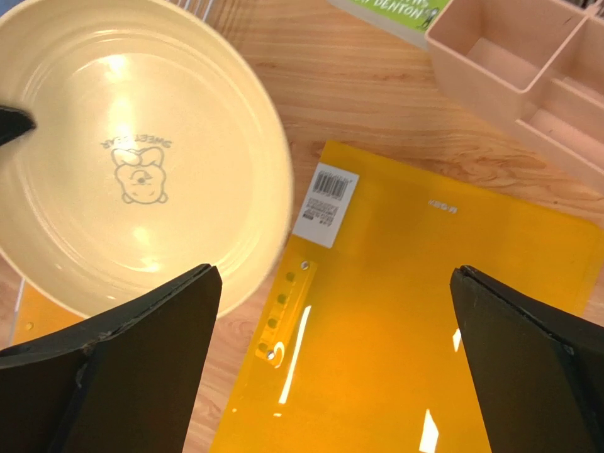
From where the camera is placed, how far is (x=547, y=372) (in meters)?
0.077

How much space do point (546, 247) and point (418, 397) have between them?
0.159 metres

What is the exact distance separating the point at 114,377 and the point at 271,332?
296mm

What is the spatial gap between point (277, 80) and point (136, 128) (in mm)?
225

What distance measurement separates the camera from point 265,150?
0.726 feet

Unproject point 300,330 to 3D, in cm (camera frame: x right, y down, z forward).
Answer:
(-0.1, 9.4, 36.7)

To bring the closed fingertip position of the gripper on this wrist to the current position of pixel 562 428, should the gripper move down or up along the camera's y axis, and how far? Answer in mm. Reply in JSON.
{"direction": "down", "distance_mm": 22}

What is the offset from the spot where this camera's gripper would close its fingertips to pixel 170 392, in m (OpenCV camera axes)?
(-0.046, 0.028, -0.038)

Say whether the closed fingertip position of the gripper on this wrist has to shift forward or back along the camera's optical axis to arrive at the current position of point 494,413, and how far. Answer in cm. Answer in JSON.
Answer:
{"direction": "back", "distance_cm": 4.4}

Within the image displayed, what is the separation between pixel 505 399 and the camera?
0.098m

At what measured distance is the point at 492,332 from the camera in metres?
0.106

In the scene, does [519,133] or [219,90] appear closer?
[219,90]

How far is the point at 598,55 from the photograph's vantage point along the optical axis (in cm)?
26.1

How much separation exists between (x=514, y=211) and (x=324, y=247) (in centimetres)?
16.3

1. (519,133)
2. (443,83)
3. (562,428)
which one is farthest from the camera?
(443,83)

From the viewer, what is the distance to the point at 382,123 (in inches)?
14.87

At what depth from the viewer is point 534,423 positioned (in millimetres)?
83

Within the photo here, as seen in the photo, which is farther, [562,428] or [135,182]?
[135,182]

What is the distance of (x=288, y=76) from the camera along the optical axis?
428mm

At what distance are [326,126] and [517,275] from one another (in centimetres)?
22.1

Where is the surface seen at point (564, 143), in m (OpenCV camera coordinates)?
(0.205, -0.065, 0.299)

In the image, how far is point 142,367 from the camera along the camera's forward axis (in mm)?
96

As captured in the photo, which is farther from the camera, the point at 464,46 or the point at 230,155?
the point at 464,46

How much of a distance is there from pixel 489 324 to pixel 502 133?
276 millimetres

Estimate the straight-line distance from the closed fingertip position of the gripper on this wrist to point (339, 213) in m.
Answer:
0.216

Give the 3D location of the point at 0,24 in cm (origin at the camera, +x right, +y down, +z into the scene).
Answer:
(-15.4, -10.4, 21.9)

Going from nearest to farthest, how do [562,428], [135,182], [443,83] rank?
[562,428] < [135,182] < [443,83]
